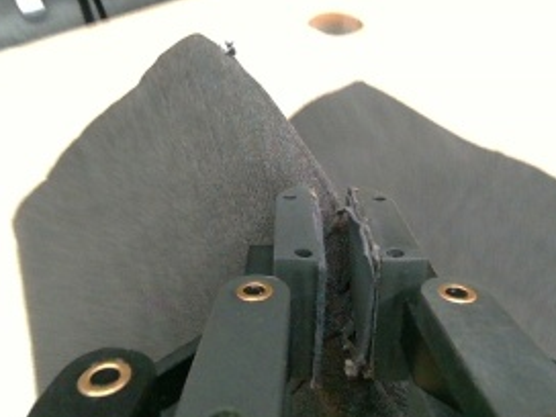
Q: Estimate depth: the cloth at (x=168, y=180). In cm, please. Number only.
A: 18.0
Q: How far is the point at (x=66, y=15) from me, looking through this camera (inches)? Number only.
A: 57.3
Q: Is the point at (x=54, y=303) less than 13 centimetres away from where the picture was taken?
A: No
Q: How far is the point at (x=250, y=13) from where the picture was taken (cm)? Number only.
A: 36.2
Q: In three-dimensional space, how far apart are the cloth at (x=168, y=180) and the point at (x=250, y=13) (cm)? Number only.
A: 23.7
